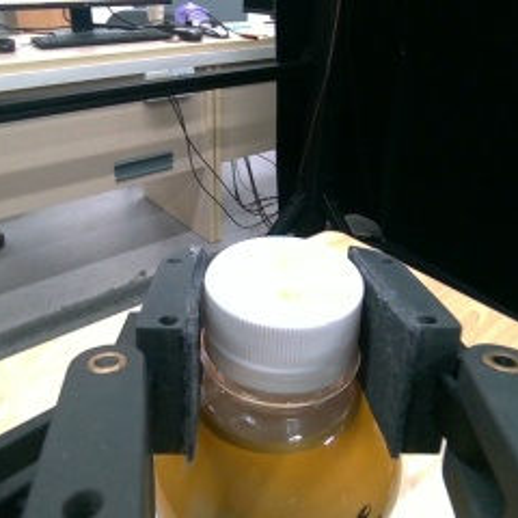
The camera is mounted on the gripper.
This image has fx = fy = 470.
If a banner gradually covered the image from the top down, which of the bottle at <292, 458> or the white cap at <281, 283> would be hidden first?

the white cap

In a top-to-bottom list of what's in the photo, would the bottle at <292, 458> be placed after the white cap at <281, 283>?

yes

